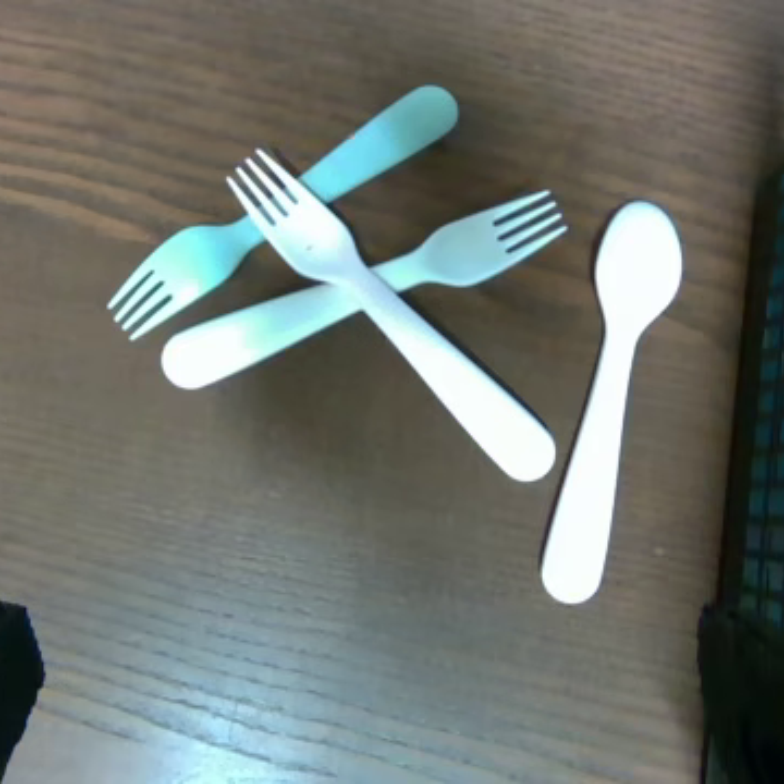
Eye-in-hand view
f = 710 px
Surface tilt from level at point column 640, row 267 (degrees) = 2
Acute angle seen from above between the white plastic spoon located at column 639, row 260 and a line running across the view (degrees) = 78
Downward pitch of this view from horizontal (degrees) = 80
